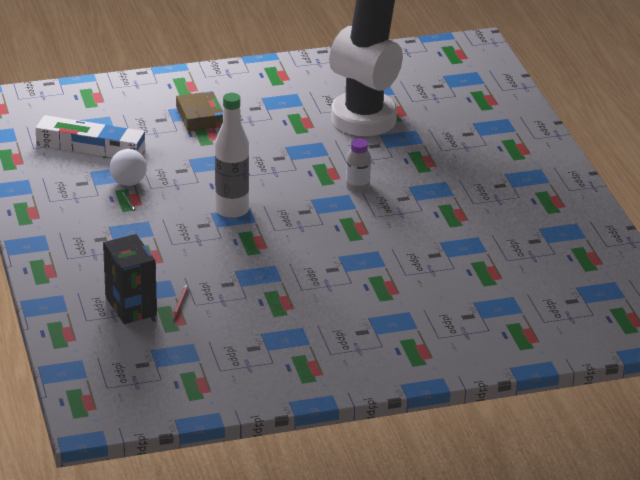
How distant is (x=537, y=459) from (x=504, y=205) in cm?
84.5

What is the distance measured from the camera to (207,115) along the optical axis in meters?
4.092

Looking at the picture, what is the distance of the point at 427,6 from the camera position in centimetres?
620.5

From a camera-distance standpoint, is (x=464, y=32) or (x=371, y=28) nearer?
(x=371, y=28)

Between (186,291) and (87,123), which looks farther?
(87,123)

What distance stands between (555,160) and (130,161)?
0.792 metres

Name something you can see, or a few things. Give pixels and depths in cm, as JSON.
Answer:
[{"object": "box", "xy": [130, 278], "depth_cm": 354.3}, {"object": "ball", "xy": [128, 167], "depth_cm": 389.2}]

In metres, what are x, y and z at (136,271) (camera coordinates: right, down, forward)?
(-0.300, 0.051, 3.540)

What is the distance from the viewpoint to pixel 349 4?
20.361 ft

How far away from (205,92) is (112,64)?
5.833ft

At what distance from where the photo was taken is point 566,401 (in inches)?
185.87

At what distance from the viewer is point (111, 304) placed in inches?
142.76

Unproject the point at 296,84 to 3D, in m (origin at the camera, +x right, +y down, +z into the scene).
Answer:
(-0.046, -0.305, 4.249)

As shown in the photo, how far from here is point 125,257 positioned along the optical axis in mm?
3550

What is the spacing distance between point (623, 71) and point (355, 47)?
2.046 metres

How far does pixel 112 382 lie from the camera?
3.460 meters

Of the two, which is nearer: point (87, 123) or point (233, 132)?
point (233, 132)

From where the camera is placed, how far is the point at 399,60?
406.1 cm
